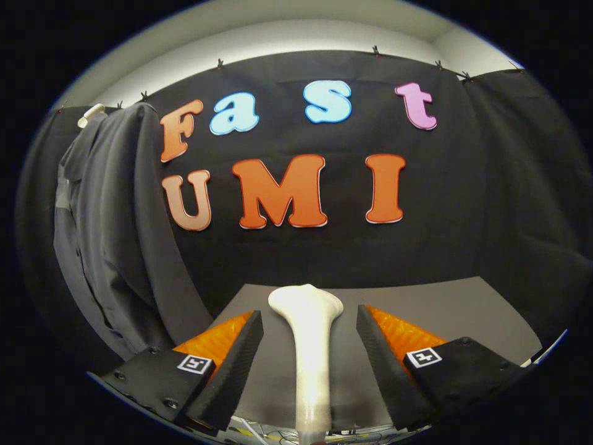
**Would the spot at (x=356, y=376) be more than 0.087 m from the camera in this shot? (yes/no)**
Yes.

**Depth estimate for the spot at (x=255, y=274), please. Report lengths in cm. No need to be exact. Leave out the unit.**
96

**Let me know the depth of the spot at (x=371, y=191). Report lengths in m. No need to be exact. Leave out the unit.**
0.78

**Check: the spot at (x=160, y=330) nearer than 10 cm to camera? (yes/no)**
No.

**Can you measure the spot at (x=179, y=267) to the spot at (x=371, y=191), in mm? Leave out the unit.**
748

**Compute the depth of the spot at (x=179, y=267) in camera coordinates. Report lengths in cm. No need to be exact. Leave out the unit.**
25

